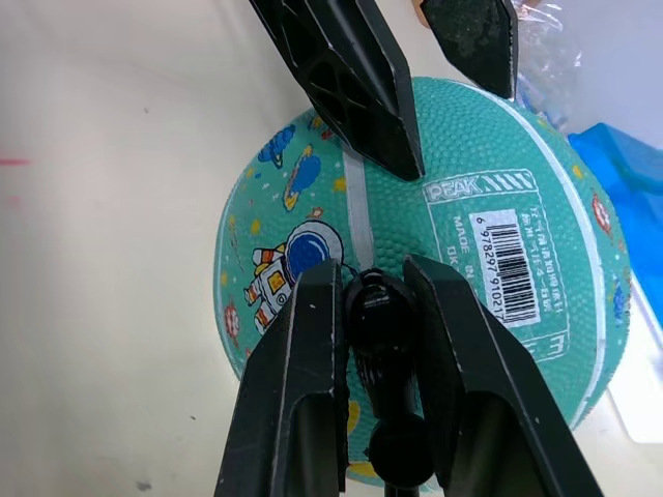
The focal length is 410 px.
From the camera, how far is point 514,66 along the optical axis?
0.165m

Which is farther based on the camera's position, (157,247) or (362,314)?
(157,247)

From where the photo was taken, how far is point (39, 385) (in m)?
0.164

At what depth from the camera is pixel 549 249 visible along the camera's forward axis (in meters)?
0.104

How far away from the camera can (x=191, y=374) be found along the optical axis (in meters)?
0.196

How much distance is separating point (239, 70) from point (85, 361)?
0.224 meters

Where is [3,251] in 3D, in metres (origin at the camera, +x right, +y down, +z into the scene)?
(-0.146, 0.003, 0.177)

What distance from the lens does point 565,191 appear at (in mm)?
112

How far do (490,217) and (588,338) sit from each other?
0.134ft

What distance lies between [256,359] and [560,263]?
0.268ft

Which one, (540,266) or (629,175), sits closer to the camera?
(540,266)

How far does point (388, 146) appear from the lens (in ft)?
0.361

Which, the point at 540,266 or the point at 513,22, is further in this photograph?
the point at 513,22

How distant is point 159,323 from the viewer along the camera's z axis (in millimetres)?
198

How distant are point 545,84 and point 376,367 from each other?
1.831ft

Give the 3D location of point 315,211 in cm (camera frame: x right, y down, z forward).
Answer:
(-0.5, -1.0, 11.8)

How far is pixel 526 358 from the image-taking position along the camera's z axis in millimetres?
65

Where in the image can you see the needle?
[374, 311]
